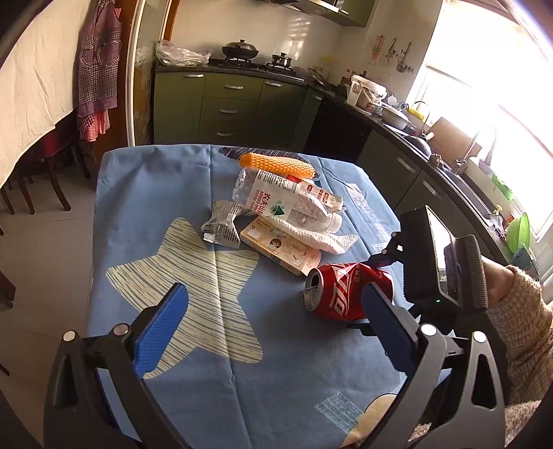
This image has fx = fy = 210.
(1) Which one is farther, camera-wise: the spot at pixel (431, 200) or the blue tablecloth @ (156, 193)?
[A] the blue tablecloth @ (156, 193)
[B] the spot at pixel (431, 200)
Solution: [B]
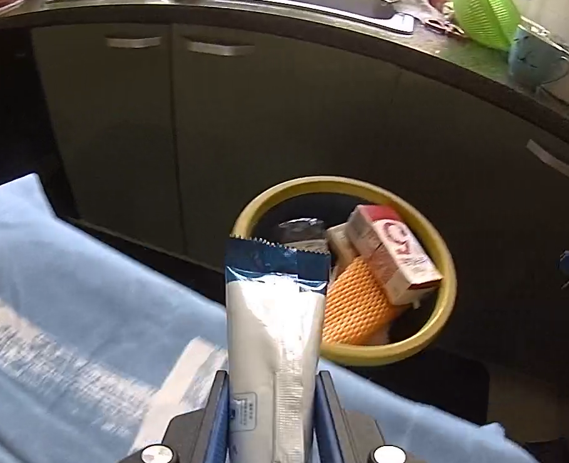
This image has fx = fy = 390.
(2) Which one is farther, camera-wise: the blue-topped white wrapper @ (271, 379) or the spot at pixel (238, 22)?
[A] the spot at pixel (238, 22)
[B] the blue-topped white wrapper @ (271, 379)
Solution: [A]
